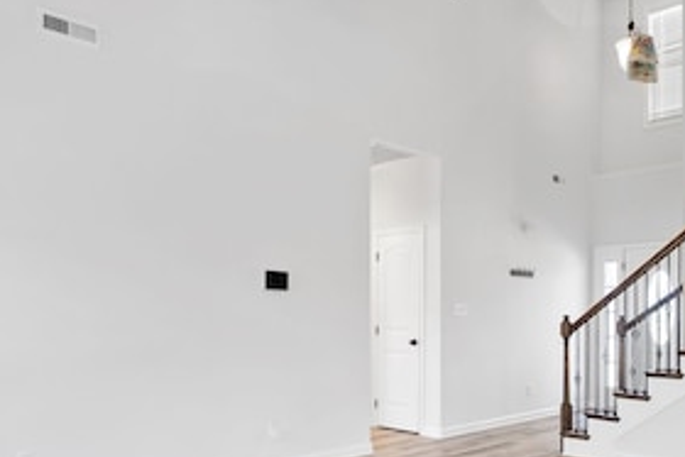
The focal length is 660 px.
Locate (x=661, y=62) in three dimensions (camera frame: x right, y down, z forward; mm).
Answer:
(4080, -2075, 8371)

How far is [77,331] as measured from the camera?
4193mm

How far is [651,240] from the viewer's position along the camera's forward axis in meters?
7.86

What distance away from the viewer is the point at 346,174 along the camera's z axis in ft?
18.7

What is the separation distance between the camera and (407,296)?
22.1ft

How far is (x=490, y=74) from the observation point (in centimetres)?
715

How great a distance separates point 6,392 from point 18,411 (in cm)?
13

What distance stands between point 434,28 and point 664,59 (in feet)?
11.9

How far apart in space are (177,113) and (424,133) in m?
2.47

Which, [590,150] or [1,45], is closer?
[1,45]

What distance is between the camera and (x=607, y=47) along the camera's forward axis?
28.9 feet

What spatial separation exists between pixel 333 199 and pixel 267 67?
1122mm

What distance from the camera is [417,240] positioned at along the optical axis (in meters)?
6.69

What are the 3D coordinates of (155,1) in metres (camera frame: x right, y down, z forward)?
(-1.21, -1.47, 4.81)

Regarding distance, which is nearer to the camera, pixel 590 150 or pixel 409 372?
pixel 409 372

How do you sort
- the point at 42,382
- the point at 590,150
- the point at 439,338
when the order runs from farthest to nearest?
the point at 590,150 > the point at 439,338 > the point at 42,382

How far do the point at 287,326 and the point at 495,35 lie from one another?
405 cm

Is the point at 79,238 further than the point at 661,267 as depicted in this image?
No

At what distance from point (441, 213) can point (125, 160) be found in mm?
3081

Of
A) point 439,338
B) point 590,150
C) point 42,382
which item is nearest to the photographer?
point 42,382

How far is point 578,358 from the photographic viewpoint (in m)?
6.25

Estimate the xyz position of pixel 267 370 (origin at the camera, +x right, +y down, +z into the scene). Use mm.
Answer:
(-545, 1100, 5038)

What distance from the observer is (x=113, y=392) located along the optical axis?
14.1 ft
